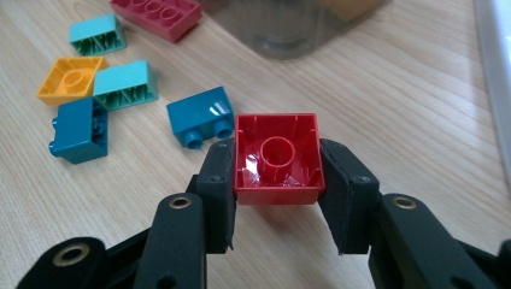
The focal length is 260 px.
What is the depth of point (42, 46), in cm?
19.5
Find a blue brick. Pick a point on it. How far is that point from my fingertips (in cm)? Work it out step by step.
Where the fingertips would meet: pixel (275, 159), depth: about 11.2 cm
Blue brick: pixel (201, 117), depth: about 13.1 cm
Forward = object depth - fingertip depth = 13.1 - 11.2 = 1.9 cm
Right of the fingertips: about -3.5 cm
Down from the fingertips: about -2.0 cm
Total distance = sqrt(forward^2 + right^2 + down^2) = sqrt(1.9^2 + (-3.5)^2 + (-2.0)^2) = 4.5 cm
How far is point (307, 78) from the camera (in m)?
0.157
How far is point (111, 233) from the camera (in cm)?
12.1
